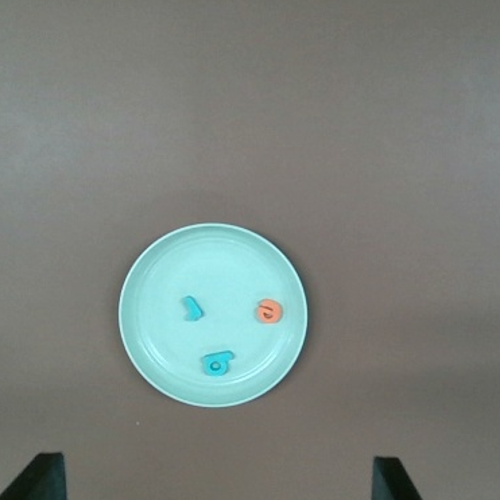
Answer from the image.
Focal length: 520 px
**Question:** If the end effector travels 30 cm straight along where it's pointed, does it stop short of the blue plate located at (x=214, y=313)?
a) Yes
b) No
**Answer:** a)

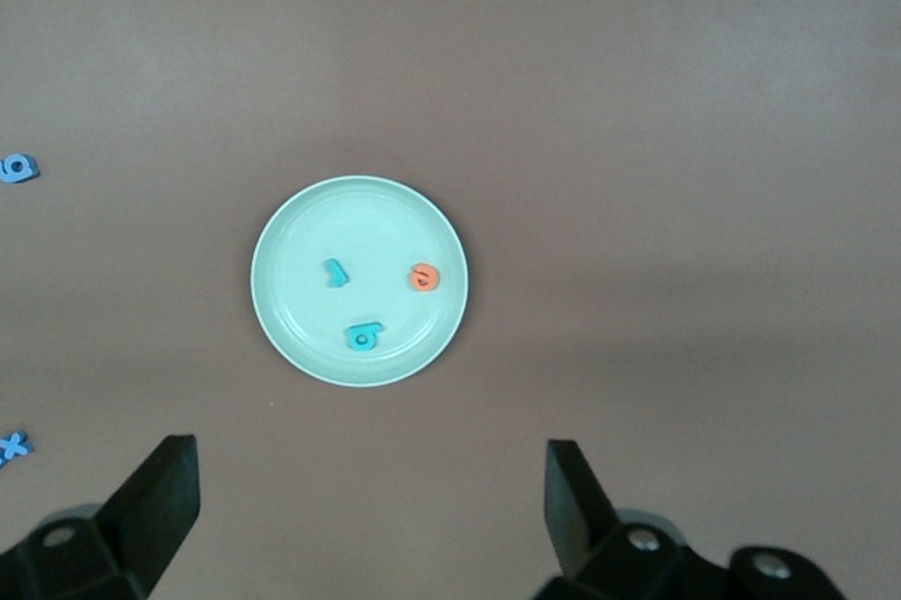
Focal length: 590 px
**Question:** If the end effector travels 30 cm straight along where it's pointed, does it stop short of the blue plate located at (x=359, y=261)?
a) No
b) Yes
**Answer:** b)

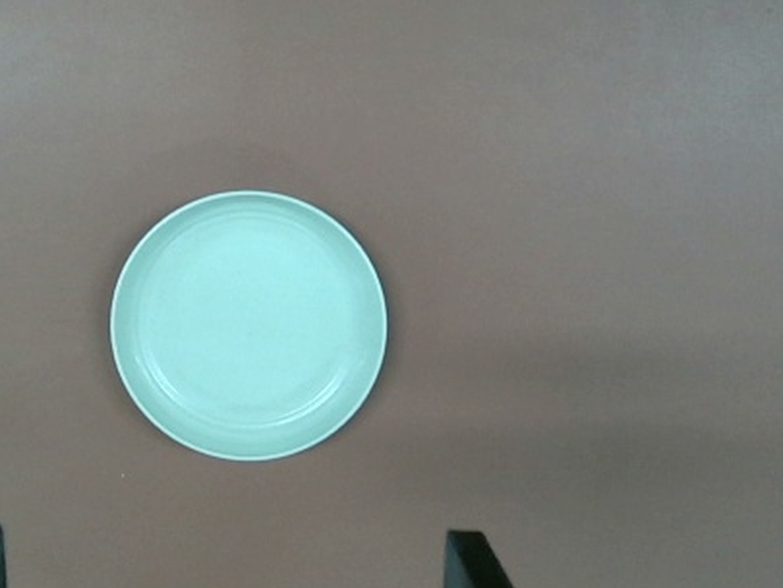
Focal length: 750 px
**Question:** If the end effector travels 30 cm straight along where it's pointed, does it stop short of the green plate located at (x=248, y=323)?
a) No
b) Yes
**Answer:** b)

